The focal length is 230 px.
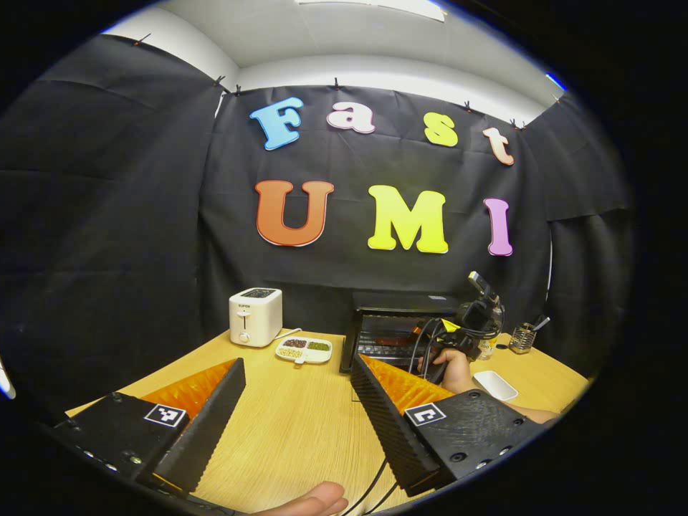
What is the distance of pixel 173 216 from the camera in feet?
1.95

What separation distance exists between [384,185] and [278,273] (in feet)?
1.82

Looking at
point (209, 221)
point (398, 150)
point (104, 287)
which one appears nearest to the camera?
point (104, 287)

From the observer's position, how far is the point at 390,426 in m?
0.07

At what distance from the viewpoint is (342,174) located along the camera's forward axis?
0.84 m

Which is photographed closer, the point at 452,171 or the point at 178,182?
the point at 178,182

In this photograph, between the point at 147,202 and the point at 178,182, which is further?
the point at 178,182

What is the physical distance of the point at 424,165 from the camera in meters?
0.86

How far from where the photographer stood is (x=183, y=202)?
62.8cm

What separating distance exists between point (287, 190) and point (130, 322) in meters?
0.76

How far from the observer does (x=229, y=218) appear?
0.77 metres

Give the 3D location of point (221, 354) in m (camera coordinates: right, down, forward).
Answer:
(-0.293, 0.276, 0.463)

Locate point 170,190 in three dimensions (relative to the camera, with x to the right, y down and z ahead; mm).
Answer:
(-557, -265, 563)

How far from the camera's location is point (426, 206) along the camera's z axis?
33.12 inches

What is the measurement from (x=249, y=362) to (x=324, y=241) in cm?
51.9

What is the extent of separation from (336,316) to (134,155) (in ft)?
3.02

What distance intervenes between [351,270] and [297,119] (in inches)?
30.78

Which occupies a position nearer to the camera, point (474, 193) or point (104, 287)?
point (104, 287)

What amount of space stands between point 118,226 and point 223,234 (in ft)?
1.32

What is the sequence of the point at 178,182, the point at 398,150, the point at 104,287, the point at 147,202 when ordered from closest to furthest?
the point at 104,287 < the point at 147,202 < the point at 178,182 < the point at 398,150

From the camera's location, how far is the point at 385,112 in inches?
34.14

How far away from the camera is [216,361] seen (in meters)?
0.42

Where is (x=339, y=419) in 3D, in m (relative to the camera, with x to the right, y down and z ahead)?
(0.009, 0.315, 0.305)
